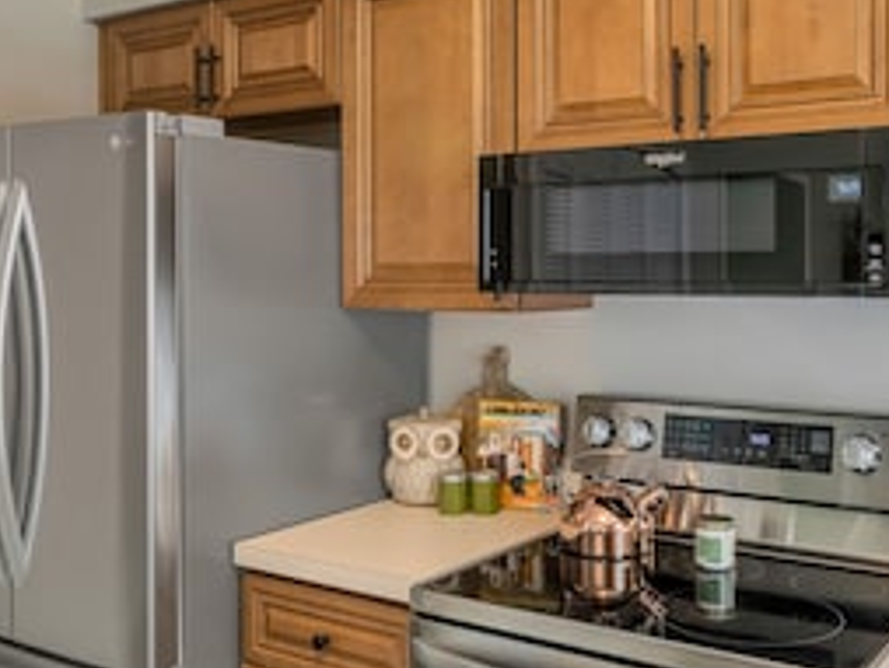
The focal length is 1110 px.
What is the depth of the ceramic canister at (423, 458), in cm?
241.4
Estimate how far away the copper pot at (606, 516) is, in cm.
196.6
